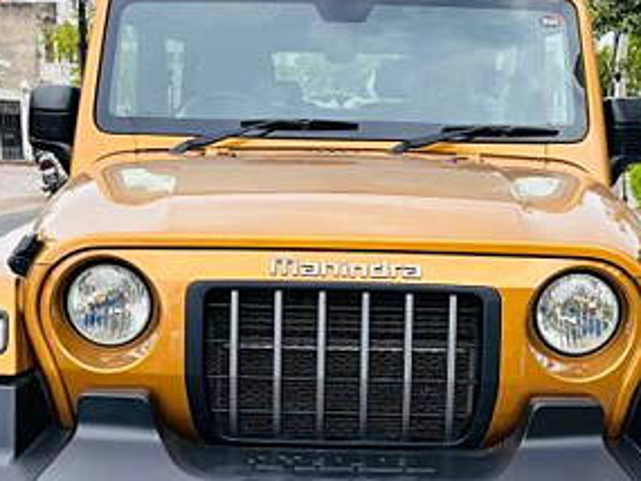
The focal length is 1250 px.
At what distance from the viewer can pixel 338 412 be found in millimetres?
2909

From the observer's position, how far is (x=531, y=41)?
426cm

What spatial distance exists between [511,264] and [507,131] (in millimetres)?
1304

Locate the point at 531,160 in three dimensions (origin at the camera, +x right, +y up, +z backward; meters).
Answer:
(0.68, 0.25, -4.01)

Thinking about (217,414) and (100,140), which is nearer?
(217,414)

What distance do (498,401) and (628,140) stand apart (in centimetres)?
166

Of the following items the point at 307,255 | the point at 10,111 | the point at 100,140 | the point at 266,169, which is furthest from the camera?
the point at 10,111

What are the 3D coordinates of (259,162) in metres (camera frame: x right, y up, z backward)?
(-0.17, 0.22, -3.61)

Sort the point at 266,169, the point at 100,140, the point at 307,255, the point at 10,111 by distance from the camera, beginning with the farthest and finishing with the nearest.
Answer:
the point at 10,111
the point at 100,140
the point at 266,169
the point at 307,255

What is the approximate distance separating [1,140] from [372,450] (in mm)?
48957

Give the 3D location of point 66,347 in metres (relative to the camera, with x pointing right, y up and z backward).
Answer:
(-0.59, -0.25, -2.89)

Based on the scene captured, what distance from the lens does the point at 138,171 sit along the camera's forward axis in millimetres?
3580

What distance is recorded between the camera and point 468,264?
2.84 m

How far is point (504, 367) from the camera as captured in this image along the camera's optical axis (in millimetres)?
2829

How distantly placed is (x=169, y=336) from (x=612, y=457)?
1.05 m

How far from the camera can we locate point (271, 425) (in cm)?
292

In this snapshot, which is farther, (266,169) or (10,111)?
(10,111)

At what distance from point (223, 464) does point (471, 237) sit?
766 millimetres

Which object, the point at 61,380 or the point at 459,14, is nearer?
the point at 61,380

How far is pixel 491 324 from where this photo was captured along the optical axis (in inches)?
111

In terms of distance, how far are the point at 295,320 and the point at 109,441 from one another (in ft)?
1.65

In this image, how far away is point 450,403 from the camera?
2864 mm

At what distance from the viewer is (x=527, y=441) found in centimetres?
278
